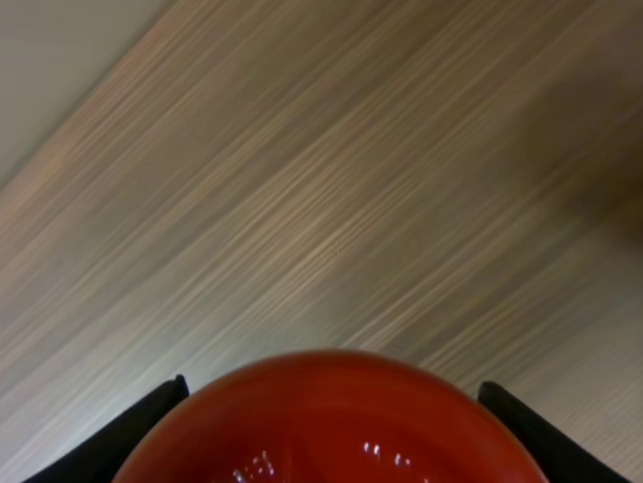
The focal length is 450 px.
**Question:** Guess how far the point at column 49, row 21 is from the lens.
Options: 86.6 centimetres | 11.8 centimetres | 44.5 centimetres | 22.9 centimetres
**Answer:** 22.9 centimetres

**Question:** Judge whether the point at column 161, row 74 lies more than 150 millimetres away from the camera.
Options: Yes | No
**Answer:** Yes

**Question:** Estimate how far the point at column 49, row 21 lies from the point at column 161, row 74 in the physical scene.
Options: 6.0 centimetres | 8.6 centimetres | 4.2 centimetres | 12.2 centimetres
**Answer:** 6.0 centimetres

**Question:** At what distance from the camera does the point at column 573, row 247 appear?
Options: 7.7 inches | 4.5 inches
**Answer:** 7.7 inches

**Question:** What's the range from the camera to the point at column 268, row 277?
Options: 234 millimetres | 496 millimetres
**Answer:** 234 millimetres

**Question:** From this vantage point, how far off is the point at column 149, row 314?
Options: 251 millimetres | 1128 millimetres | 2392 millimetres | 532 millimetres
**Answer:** 251 millimetres

